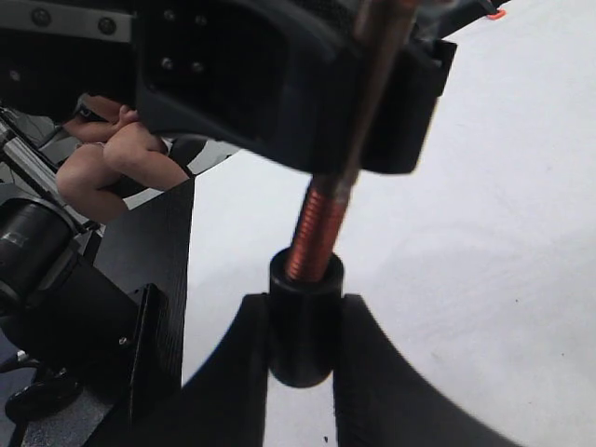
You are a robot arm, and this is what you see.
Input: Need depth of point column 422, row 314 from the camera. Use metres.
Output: approx. 0.325 metres
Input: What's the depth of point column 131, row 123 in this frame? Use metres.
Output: approx. 1.649 metres
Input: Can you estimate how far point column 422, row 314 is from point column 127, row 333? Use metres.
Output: approx. 0.289 metres
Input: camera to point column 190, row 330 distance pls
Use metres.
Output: approx. 0.434 metres
